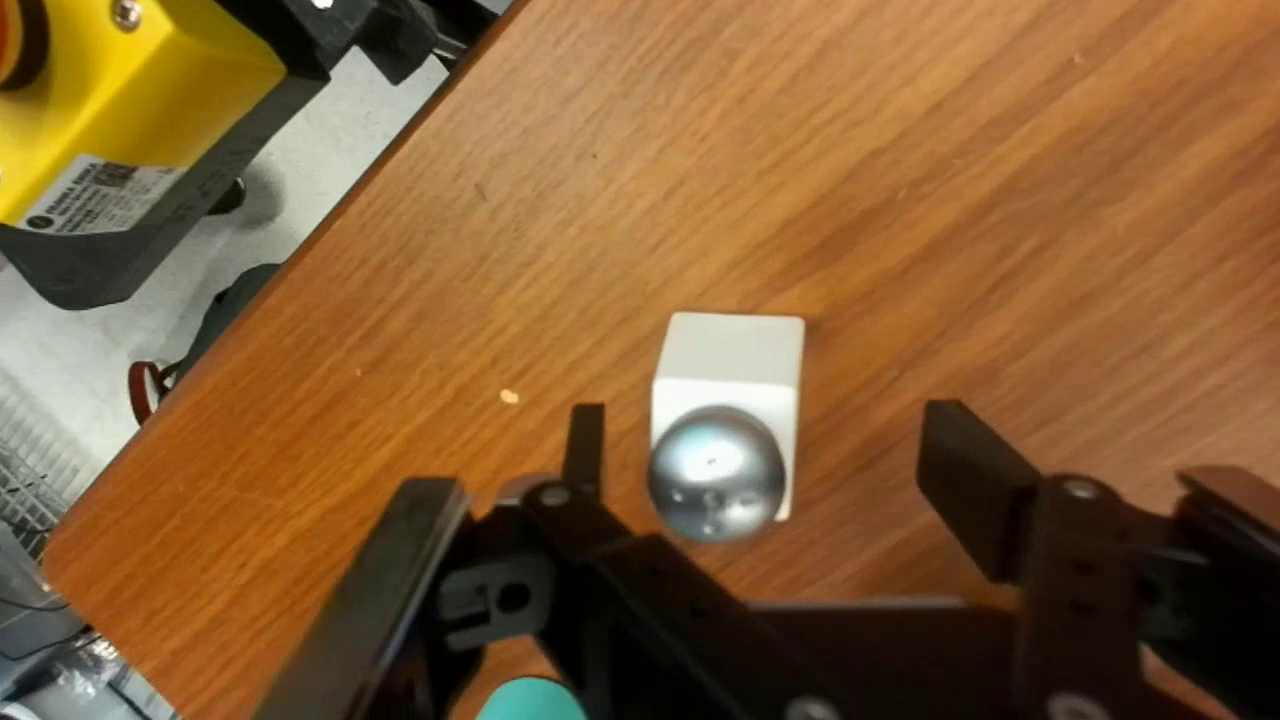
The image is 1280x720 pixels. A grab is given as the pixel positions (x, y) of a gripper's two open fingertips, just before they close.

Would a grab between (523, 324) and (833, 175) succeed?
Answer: No

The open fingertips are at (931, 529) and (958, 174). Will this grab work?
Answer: No

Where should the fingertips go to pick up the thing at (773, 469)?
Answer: [[604, 398], [847, 439]]

